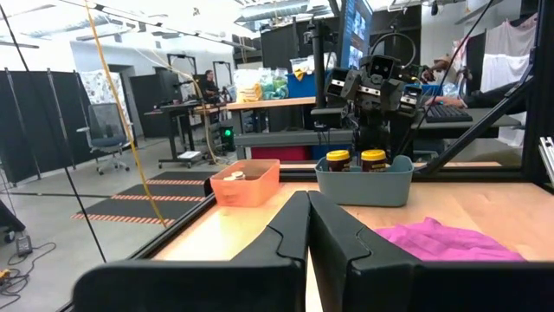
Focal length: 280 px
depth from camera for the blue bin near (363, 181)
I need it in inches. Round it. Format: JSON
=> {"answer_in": 23}
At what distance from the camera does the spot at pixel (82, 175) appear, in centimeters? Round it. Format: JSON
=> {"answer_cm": 448}
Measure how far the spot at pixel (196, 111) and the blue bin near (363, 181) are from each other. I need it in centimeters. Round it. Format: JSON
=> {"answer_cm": 453}
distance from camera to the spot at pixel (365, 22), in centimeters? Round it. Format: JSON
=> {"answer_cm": 147}
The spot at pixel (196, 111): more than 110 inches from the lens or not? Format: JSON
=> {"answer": true}
